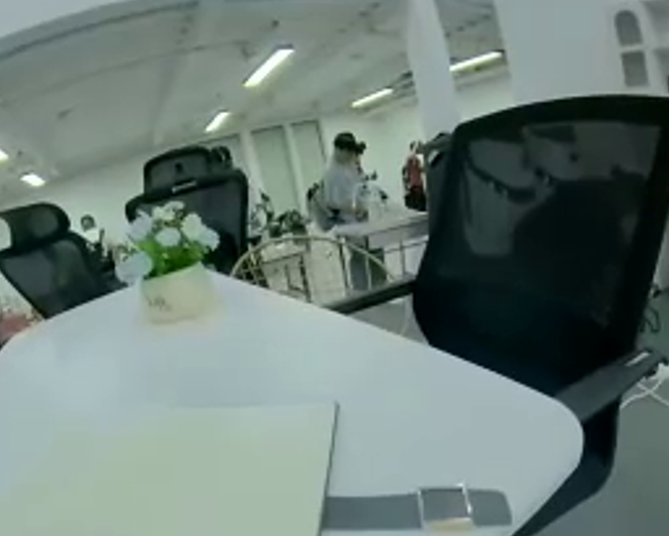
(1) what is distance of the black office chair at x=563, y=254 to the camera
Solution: approx. 2.1 ft
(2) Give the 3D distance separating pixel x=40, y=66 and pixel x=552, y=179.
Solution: approx. 12.7 ft
